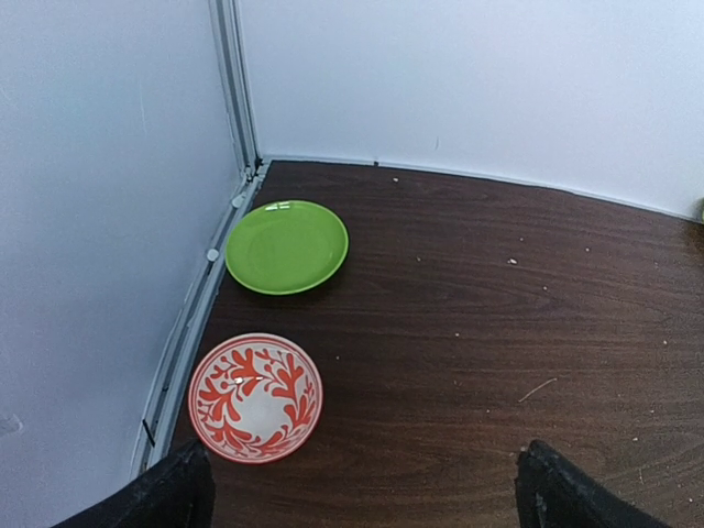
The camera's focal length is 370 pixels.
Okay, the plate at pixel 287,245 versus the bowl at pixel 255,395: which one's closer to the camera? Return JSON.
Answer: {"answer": "bowl"}
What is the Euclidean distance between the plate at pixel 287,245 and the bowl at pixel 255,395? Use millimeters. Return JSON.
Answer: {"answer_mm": 195}
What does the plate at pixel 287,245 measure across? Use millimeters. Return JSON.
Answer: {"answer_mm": 151}
